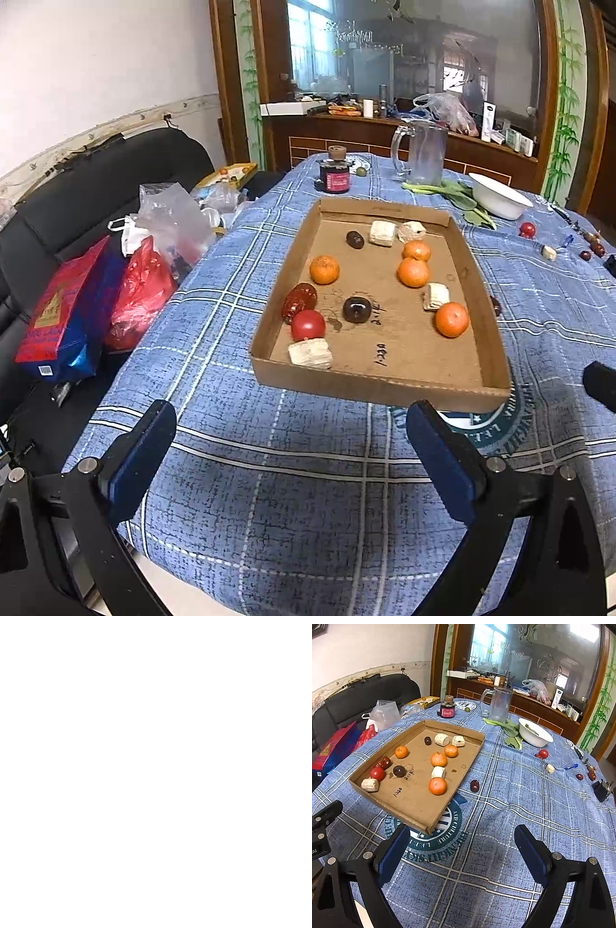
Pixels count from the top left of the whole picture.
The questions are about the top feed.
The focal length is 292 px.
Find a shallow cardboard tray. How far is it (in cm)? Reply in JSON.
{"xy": [379, 388], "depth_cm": 19.4}
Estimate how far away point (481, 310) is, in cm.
24.7
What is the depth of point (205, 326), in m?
0.268
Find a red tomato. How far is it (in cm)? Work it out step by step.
Position in the image: (308, 325)
Opposite edges: (290, 327), (325, 322)
Span in pixels = √((325 - 290)² + (327 - 322)²) = 35 px
Real span ≈ 3.0 cm
Distance from the camera = focal length · real span / span in pixels = 292 · 3.0 / 35 = 25.0 cm
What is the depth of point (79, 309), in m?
0.500
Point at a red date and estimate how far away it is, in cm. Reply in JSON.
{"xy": [298, 301], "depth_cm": 26.5}
